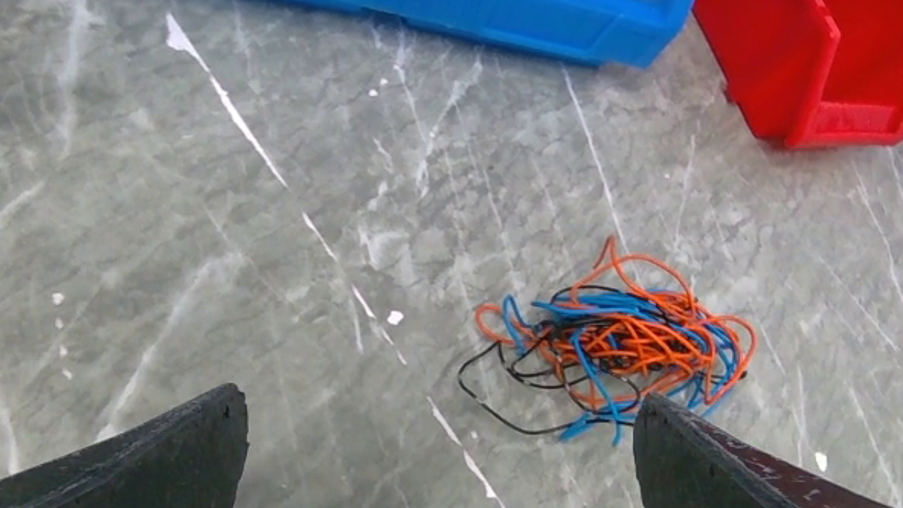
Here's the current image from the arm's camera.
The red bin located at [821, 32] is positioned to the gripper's right.
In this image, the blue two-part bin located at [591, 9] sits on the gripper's right.
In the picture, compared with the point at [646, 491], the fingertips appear higher.
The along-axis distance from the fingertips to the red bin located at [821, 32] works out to 29cm.
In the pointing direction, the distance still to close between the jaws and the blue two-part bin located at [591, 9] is 26cm.
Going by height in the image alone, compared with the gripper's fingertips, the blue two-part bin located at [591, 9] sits higher.
